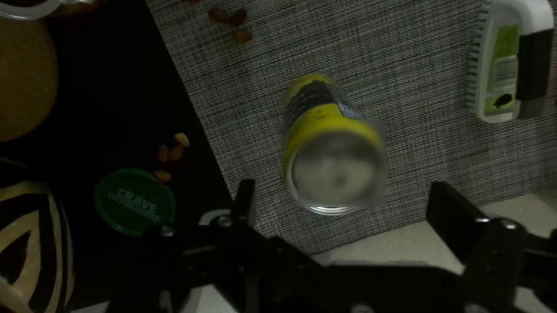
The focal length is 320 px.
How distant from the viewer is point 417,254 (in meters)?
0.335

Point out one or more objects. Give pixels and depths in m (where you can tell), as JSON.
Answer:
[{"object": "green lid", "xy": [135, 201], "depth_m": 0.352}, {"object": "can", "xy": [320, 114]}, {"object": "mat", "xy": [413, 152], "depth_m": 0.333}]

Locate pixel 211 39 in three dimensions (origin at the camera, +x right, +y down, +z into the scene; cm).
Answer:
(-6.2, -10.5, 28.3)

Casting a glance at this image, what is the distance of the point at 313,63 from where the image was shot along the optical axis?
11.53 inches

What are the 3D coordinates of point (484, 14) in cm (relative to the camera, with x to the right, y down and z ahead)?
(16.9, -11.9, 26.6)

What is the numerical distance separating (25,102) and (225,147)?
19.0 centimetres

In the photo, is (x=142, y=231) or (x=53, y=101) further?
(x=142, y=231)

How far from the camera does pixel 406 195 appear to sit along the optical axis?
35.5 cm

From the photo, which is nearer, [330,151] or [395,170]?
[330,151]

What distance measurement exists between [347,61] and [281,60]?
6.0 cm

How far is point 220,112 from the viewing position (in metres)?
0.312

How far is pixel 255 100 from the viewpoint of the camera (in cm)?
30.8

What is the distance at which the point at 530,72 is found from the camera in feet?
0.760

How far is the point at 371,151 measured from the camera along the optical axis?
176 mm

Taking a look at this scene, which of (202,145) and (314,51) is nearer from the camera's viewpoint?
(314,51)

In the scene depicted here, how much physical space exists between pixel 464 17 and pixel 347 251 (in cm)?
26.4

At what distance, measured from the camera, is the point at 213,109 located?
31.1cm

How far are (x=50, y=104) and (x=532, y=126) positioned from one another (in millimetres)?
472
